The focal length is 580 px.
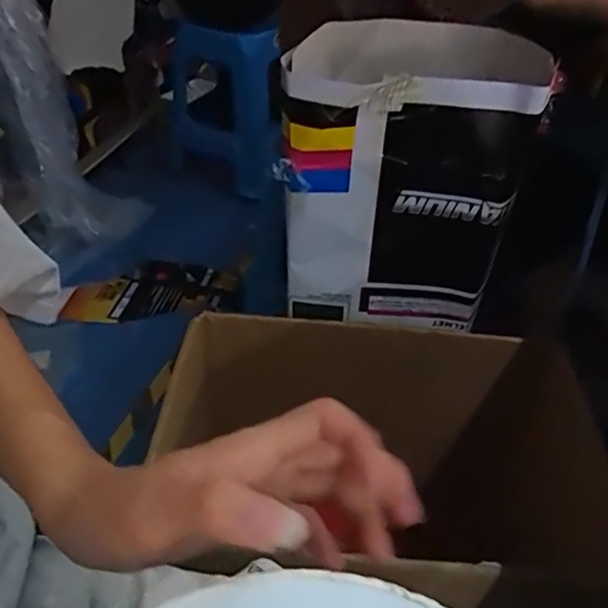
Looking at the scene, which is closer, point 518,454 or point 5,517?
point 5,517

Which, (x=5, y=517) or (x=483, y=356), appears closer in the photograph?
(x=5, y=517)

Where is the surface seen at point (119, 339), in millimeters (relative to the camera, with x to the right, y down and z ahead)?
(-457, 88, 1425)

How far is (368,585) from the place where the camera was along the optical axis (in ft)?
0.677

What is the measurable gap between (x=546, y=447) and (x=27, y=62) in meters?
1.416

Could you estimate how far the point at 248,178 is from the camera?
1853 mm

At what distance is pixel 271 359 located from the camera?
0.811 m

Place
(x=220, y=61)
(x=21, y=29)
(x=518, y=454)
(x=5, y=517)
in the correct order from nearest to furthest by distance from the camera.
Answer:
(x=5, y=517) → (x=518, y=454) → (x=21, y=29) → (x=220, y=61)

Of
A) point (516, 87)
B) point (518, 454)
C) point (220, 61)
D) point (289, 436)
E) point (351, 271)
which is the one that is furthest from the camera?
point (220, 61)

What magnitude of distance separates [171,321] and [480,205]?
0.985m

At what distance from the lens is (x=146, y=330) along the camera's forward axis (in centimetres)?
144.9

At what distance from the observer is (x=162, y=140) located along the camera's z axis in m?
1.980

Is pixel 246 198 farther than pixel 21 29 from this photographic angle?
Yes

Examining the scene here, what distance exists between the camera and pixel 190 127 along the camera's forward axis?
192.0 centimetres

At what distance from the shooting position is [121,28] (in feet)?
4.958

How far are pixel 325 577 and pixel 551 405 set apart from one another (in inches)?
23.13

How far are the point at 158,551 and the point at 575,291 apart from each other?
1.163 meters

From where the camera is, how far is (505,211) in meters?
0.699

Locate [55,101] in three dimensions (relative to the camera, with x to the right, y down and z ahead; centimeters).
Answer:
(-63.8, -51.9, 148.2)

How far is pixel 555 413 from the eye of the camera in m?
0.708

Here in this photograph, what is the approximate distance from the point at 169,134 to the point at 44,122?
0.548m

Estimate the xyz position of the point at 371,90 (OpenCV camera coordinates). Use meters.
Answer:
(0.075, -0.238, 0.642)

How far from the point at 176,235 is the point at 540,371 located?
1512 mm
